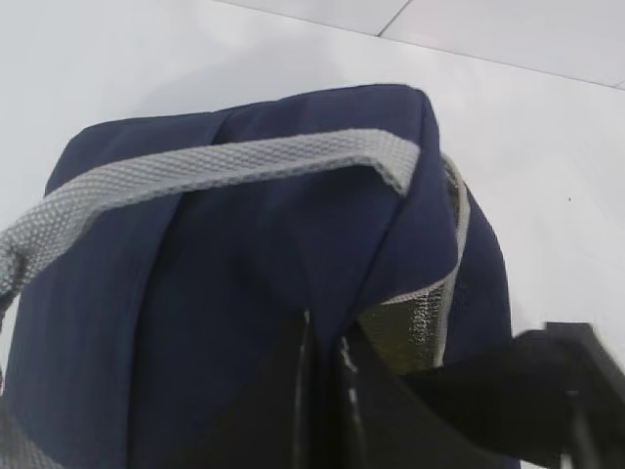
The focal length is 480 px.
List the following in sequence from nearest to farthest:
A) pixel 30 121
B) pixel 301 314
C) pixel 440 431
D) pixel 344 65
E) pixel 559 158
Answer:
pixel 440 431
pixel 301 314
pixel 30 121
pixel 344 65
pixel 559 158

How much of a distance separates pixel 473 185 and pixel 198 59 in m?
0.297

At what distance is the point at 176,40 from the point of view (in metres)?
0.401

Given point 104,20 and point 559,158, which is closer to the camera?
point 104,20

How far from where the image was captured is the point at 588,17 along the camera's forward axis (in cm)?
49.8

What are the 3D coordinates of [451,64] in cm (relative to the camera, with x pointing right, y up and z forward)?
(15.7, 17.4, 54.6)

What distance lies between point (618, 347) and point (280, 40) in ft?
1.573

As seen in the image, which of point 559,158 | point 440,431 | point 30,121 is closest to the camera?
point 440,431

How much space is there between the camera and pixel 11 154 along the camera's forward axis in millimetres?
318

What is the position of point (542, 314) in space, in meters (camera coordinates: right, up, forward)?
(0.232, -0.096, 0.489)

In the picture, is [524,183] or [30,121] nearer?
[30,121]

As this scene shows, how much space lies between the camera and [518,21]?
498 mm

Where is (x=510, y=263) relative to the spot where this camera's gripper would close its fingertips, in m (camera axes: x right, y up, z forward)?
(0.199, -0.014, 0.372)

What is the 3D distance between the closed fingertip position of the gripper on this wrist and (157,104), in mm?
309

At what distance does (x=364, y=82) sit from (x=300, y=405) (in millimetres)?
440

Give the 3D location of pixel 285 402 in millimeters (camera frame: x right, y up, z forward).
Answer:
(-4, -29, 77)

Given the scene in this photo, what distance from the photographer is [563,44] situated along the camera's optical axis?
0.548m

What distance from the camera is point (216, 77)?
0.408 metres

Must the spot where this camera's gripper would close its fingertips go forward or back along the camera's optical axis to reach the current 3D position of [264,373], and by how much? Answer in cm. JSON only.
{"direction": "back", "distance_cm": 3.4}

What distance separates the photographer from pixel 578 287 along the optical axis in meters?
0.525

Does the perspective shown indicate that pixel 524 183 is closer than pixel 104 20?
No

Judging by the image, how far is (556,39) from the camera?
0.537m

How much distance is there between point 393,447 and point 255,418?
21mm

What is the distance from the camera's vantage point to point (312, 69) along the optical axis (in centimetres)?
45.7

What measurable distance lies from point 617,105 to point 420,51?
0.336 meters

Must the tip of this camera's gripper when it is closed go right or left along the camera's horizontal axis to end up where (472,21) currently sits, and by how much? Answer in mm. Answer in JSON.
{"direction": "right", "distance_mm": 159}

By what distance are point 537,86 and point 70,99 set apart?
0.527m
